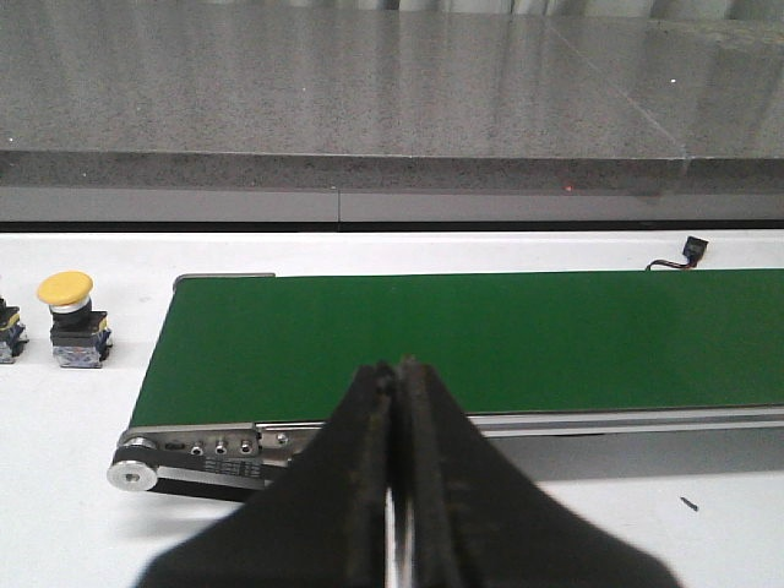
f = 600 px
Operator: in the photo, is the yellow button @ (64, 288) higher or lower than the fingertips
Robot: Higher.
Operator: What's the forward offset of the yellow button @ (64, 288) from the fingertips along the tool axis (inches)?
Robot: 13.1 in.
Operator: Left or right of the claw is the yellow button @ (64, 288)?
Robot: Left.
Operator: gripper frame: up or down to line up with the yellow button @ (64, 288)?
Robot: Down.
